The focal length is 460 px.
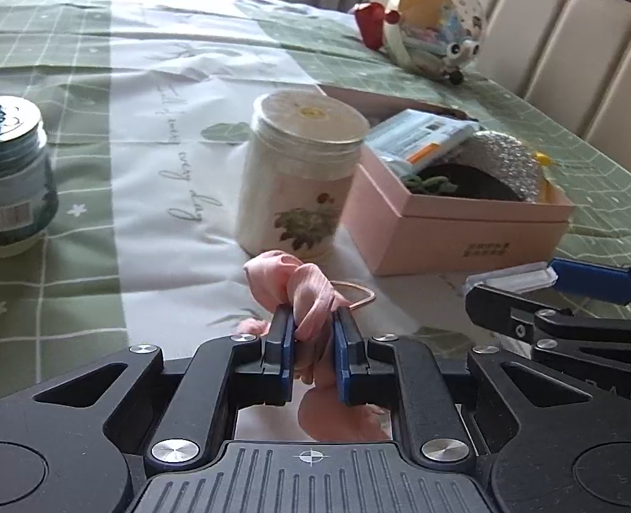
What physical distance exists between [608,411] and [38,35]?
0.75m

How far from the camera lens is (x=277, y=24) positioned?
0.88m

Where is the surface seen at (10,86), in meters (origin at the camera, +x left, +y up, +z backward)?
(0.337, 0.177, -0.397)

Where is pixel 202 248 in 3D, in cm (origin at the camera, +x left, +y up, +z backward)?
(7.5, 0.5, -29.9)

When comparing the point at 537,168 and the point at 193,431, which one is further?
the point at 537,168

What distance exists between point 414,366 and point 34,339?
200 mm

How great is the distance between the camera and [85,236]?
27.4cm

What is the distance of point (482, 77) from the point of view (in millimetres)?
979

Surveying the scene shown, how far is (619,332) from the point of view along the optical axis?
0.13 m

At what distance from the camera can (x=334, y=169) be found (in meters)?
0.27

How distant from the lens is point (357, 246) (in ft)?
1.15

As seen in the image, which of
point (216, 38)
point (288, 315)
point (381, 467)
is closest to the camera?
point (381, 467)

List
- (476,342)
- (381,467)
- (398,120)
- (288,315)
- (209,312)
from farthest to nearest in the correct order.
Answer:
(398,120) > (476,342) > (209,312) > (288,315) > (381,467)

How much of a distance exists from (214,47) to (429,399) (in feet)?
2.31

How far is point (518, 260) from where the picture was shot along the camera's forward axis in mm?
378

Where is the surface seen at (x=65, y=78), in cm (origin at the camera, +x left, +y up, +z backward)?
(28.6, 19.7, -43.9)

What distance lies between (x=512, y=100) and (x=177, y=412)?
3.328 ft

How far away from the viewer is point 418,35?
83.6cm

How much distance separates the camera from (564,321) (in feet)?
0.46

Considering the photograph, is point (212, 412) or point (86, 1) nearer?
point (212, 412)

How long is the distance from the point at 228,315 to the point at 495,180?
10.92 inches

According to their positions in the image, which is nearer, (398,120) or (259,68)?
(398,120)

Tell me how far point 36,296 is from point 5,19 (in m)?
0.65
